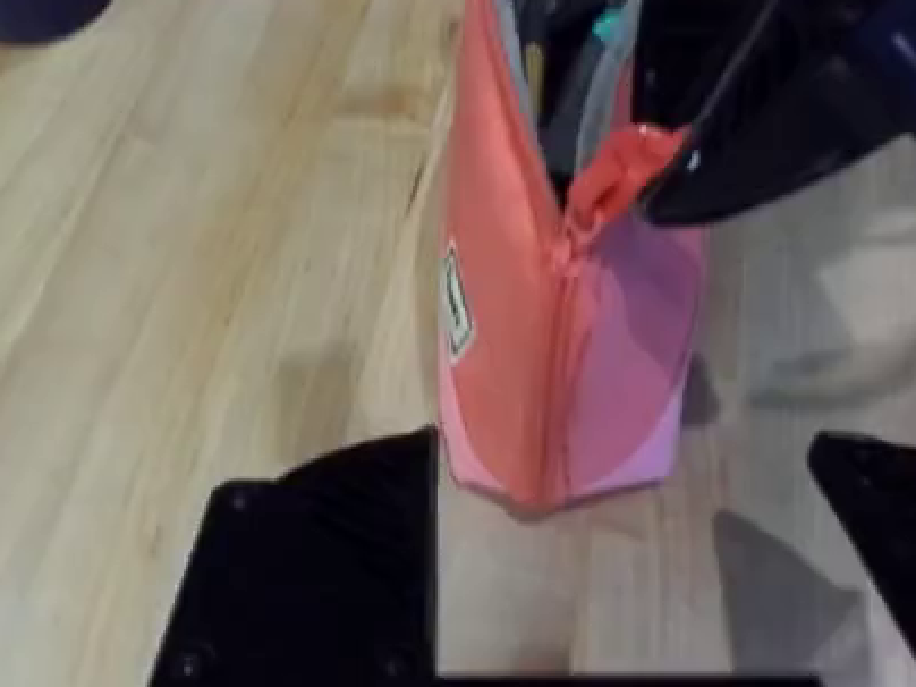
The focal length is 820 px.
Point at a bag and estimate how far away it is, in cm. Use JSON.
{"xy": [570, 282], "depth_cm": 21.7}
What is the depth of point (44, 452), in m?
0.306
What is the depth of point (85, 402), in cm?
31.4
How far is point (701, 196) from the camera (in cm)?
17.7
